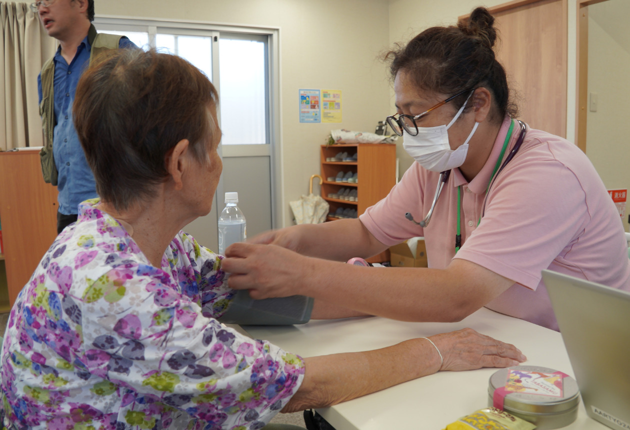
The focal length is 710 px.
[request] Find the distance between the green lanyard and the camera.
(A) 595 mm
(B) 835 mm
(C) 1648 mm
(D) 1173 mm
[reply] D
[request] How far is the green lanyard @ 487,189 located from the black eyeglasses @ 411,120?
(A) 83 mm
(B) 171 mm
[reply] B
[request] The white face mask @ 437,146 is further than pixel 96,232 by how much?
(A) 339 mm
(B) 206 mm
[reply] A
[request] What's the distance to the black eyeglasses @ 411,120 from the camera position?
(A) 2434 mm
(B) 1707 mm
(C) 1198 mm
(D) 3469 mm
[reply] C
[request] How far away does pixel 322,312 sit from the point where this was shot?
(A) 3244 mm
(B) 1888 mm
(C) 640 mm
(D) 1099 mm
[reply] D
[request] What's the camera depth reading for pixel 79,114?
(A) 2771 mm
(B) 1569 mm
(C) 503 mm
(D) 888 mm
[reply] D
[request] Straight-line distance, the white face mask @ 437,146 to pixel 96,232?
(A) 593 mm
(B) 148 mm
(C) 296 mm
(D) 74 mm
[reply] A
